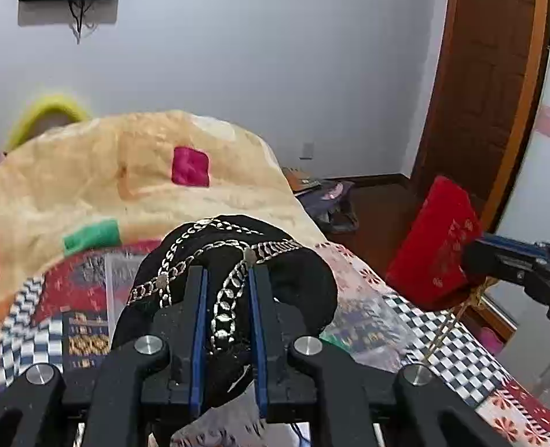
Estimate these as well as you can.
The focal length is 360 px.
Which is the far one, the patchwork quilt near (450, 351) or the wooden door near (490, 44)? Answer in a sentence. Comparing the wooden door near (490, 44) and the patchwork quilt near (450, 351), the more distant object is the wooden door.
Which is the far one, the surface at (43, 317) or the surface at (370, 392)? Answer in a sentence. Comparing the surface at (370, 392) and the surface at (43, 317), the more distant object is the surface at (43, 317).
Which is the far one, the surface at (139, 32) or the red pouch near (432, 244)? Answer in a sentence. Comparing the red pouch near (432, 244) and the surface at (139, 32), the more distant object is the surface at (139, 32).
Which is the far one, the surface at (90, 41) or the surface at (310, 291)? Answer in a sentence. Comparing the surface at (310, 291) and the surface at (90, 41), the more distant object is the surface at (90, 41).
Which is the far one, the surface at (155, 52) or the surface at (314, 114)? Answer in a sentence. Comparing the surface at (314, 114) and the surface at (155, 52), the more distant object is the surface at (314, 114).
